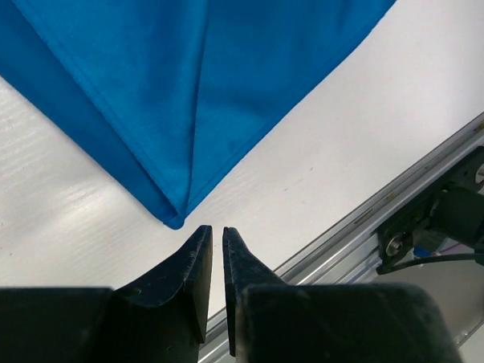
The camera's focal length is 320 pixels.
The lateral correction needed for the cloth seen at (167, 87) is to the left.
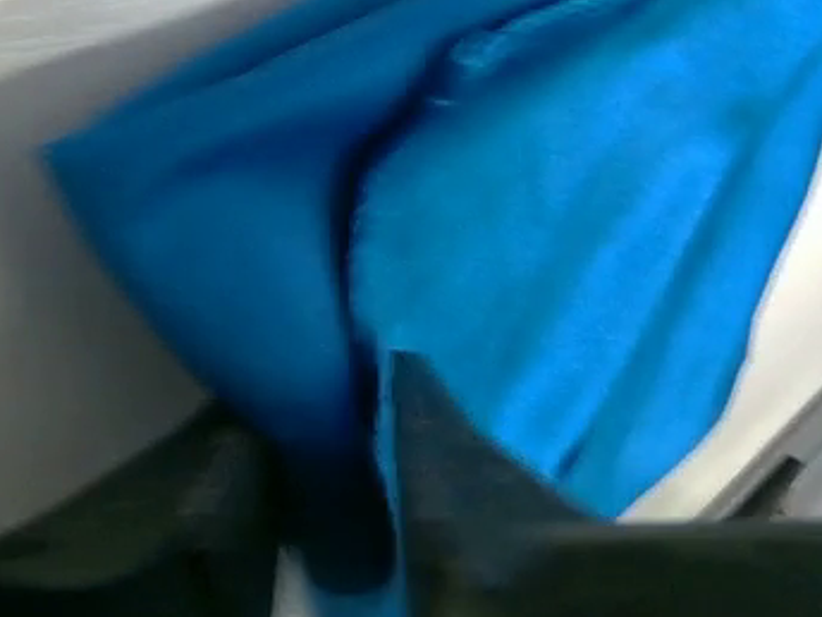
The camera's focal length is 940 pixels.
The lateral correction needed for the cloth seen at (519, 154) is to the right.
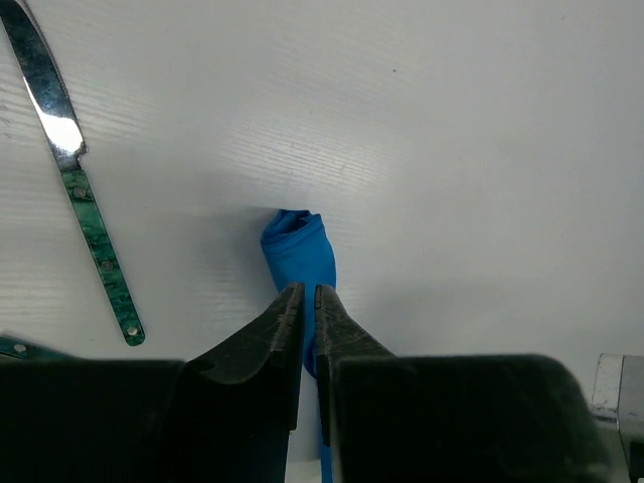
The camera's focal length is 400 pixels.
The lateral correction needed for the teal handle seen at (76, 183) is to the left.
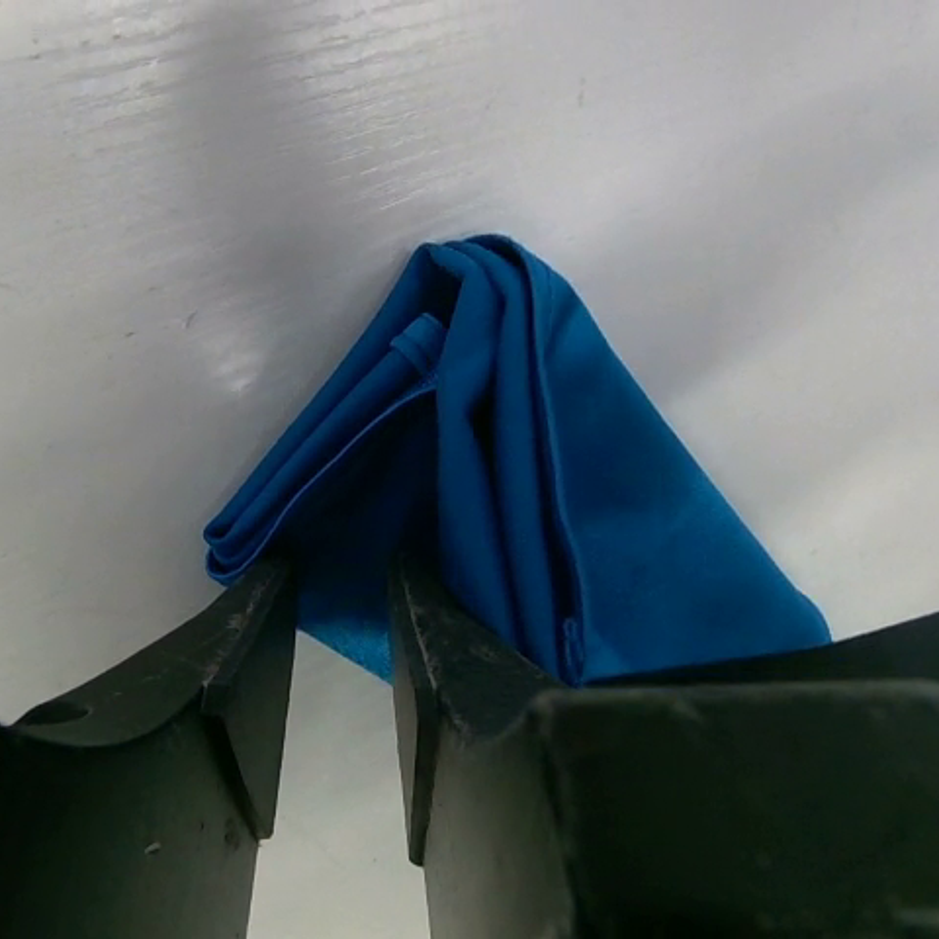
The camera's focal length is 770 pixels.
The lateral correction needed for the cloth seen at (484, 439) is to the right.
